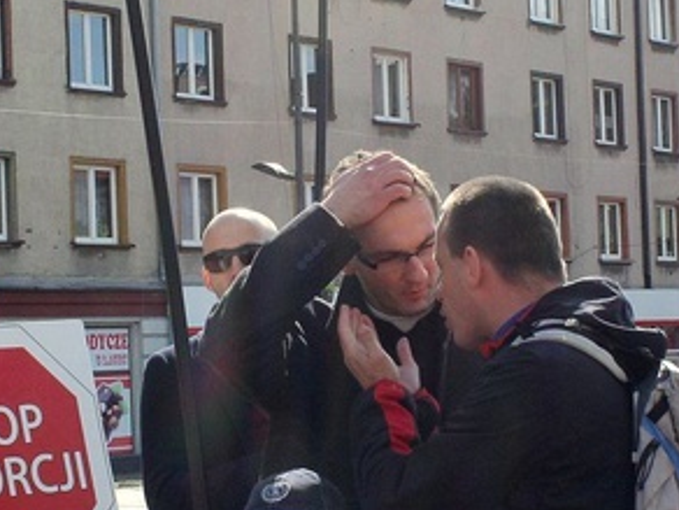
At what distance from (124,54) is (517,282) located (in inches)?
1258

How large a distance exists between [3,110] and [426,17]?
40.7 feet

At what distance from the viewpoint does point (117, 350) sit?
35.2 m

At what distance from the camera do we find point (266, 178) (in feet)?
124

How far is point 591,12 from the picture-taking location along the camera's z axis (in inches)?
1878

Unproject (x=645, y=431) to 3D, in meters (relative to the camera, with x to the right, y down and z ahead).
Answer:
(0.52, 0.30, 3.23)

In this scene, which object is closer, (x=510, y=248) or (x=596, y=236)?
(x=510, y=248)

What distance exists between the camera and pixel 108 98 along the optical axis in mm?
35015

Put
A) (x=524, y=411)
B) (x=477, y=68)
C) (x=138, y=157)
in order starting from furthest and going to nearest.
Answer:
(x=477, y=68) > (x=138, y=157) > (x=524, y=411)

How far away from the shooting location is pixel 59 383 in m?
4.03

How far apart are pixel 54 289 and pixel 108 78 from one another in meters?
4.22

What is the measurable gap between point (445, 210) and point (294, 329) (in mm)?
501

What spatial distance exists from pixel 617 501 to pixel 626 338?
29cm

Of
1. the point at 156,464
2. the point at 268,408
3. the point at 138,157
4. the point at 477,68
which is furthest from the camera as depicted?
the point at 477,68

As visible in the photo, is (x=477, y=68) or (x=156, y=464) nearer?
(x=156, y=464)

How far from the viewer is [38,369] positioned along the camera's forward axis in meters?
4.01

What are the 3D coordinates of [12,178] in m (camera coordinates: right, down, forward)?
(-5.80, -1.37, 33.47)

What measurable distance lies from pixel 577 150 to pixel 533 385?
43873 mm

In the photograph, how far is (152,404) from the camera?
4506 mm

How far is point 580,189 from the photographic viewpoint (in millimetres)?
46726

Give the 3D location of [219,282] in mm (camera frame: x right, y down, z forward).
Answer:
(-310, 72, 4890)

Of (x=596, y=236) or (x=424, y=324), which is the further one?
(x=596, y=236)

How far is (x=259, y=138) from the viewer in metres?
37.8
